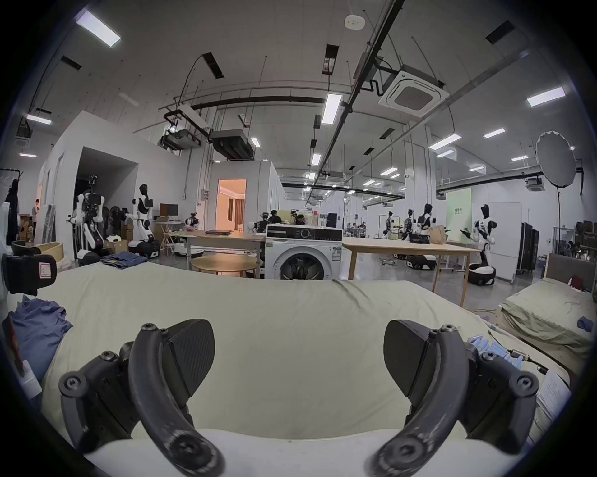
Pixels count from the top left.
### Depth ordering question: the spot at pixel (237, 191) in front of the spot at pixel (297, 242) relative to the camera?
No.

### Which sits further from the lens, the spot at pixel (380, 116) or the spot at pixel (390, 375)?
It's the spot at pixel (380, 116).

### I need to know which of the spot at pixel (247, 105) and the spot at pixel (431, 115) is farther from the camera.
The spot at pixel (247, 105) is more distant.

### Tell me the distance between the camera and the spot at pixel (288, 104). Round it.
I'd estimate 5.2 meters.

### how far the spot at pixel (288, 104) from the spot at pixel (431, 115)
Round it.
Roughly 4.7 meters in a straight line.

